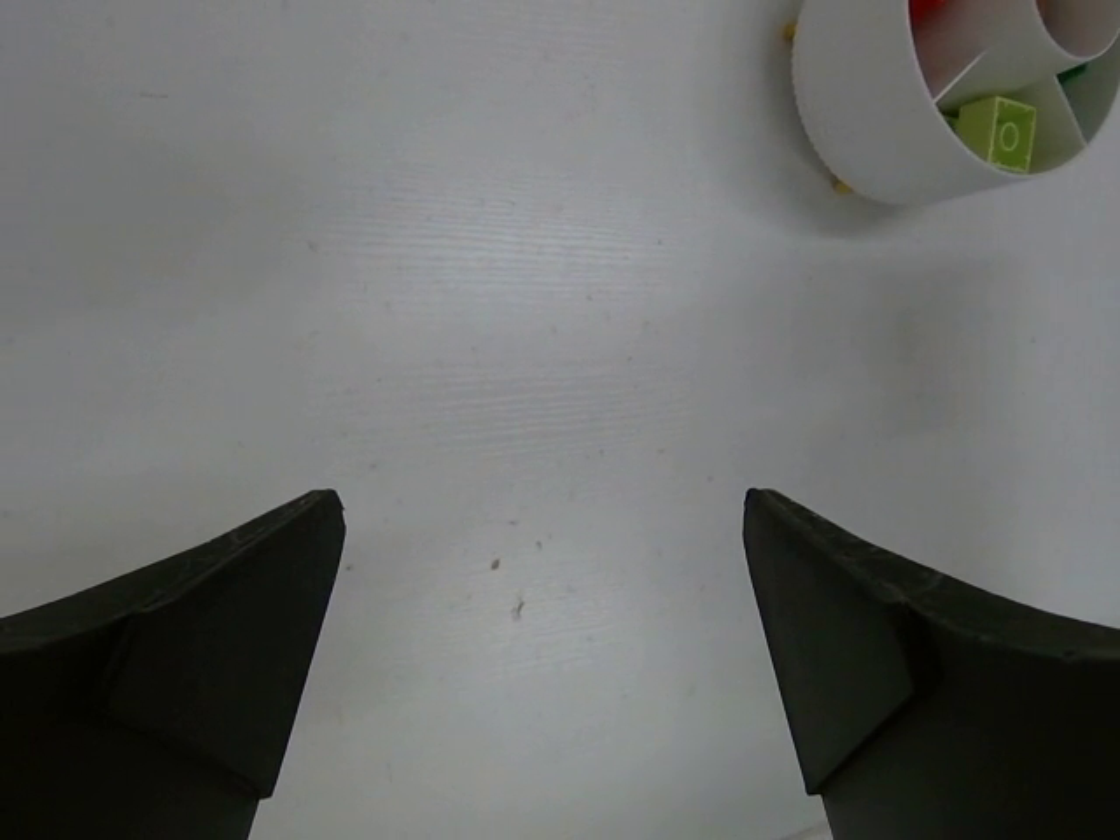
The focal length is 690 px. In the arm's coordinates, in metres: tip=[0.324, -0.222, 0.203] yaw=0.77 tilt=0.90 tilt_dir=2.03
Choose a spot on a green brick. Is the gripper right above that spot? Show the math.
Green brick: pixel (993, 126)
Spot straight below the gripper: (413, 449)
Gap right in the image ≈ 0.263 m
Gap up in the image ≈ 0.150 m
Image right, in the arm's axes = (cos(yaw), sin(yaw)) = (cos(0.77), sin(0.77)) = (0.718, 0.696)
Image up, in the arm's axes = (-sin(yaw), cos(yaw)) = (-0.696, 0.718)
Move = gap right × image right + gap up × image up = 0.263 × (0.718, 0.696) + 0.150 × (-0.696, 0.718) = (0.084, 0.291) m
New position = tip + move = (0.324, -0.222) + (0.084, 0.291) = (0.408, 0.069) m
Length of the move = √(0.084² + 0.291²) = 0.303 m
Lined up (within 0.02 m)? 0.303 ≥ 0.02, so no
